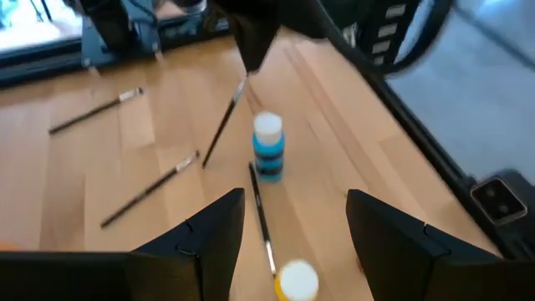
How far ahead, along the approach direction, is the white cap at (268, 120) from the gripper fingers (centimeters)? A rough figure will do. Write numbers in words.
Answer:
Sixteen centimetres
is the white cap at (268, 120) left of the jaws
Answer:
Yes
